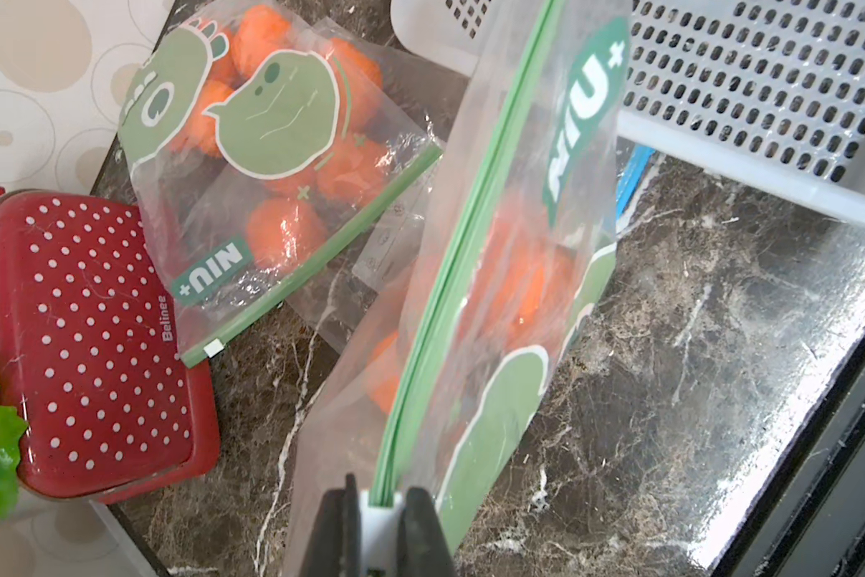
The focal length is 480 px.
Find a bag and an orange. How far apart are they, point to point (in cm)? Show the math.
Bag: pixel (272, 148), depth ≈ 39.5 cm
Orange: pixel (287, 232), depth ≈ 39.1 cm
Difference across the image ≈ 6.5 cm
Depth difference = 39.5 - 39.1 = 0.4 cm
Straight-line distance = sqrt(difference across the image^2 + depth difference^2) = sqrt(6.5^2 + 0.4^2) = 6.5 cm
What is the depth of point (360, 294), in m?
0.446
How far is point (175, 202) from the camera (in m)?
0.399
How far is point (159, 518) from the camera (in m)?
0.514
